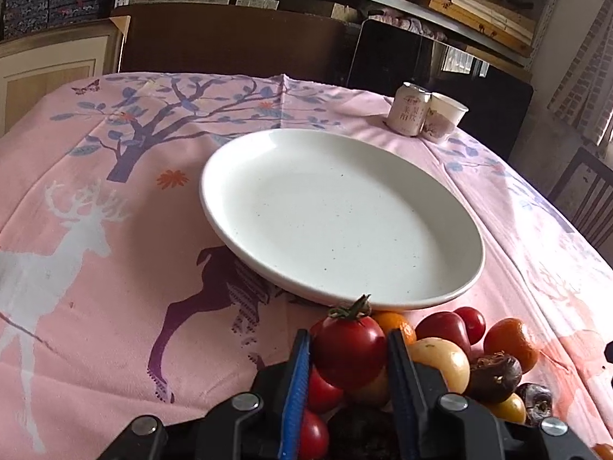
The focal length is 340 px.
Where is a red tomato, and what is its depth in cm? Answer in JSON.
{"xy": [348, 349], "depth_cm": 12.0}
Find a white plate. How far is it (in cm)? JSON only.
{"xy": [266, 155], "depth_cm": 32.6}
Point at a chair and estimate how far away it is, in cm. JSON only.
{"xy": [604, 215], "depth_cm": 79.3}
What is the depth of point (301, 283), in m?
0.190
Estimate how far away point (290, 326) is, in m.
0.209
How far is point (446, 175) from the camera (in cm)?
48.2
